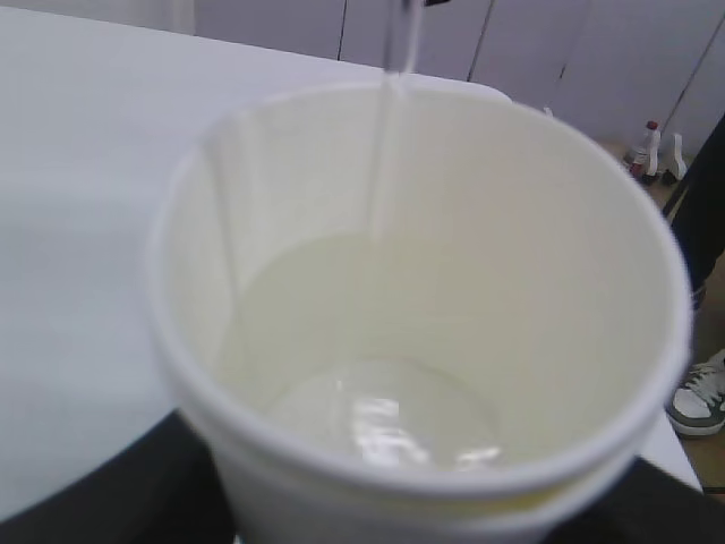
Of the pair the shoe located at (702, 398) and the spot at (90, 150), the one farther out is the shoe located at (702, 398).
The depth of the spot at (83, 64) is 35.9 cm.
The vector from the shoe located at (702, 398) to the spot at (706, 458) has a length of 11.3 cm.
